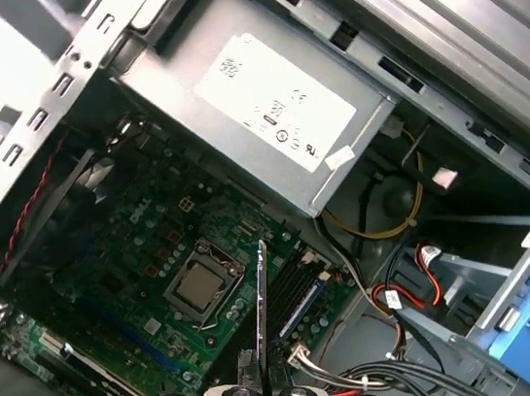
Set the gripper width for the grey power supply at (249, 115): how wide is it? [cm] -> approximately 7.9 cm
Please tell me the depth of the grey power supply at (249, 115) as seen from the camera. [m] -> approximately 0.209 m
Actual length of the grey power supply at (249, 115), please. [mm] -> approximately 119 mm
